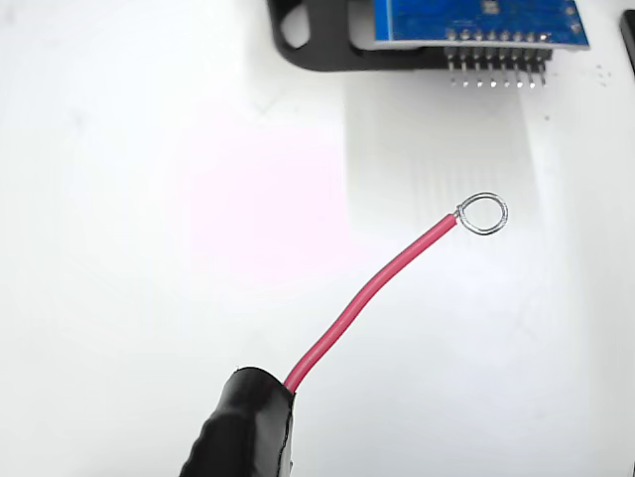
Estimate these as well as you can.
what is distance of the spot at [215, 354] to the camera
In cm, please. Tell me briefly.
27.4 cm from the camera.
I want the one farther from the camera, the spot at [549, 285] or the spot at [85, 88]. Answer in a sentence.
The spot at [85, 88] sits farther back.
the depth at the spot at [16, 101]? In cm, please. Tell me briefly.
34.9 cm.
